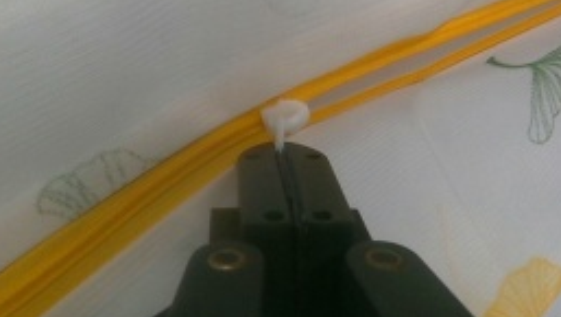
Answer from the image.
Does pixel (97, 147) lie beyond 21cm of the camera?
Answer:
No
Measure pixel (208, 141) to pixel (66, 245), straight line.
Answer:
3.7cm
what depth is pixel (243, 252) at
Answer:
7.3cm
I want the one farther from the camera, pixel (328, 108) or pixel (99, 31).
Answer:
Pixel (328, 108)
